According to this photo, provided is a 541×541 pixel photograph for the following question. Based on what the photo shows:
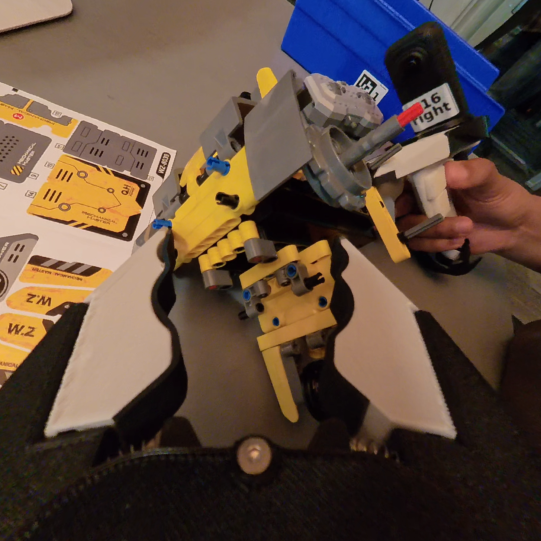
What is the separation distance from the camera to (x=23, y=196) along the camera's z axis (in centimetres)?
16.1

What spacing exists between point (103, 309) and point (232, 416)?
0.101m

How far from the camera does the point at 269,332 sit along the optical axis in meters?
0.157

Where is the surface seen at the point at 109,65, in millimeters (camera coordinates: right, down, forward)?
(-135, -171, 242)

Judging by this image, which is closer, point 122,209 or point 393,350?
point 393,350

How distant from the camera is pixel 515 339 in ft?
1.013

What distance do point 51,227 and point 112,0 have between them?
0.277 m

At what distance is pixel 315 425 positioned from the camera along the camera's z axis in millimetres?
176

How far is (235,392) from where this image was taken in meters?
0.165

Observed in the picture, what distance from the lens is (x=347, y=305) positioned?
0.098 meters

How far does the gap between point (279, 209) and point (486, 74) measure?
0.553 meters

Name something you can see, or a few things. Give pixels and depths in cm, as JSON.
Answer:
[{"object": "sticker sheet", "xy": [18, 225], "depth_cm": 15.3}, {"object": "blue bin", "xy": [358, 25], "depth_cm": 34.9}, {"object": "model", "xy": [250, 187], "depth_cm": 12.1}]

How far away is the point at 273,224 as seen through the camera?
0.142m

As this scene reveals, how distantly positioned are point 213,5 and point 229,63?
0.126 metres

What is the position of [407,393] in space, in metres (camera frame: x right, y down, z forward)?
(0.030, 0.027, 0.068)

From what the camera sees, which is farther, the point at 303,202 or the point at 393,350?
the point at 303,202

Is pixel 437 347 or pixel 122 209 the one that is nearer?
pixel 437 347

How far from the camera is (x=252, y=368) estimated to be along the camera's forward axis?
0.577 feet
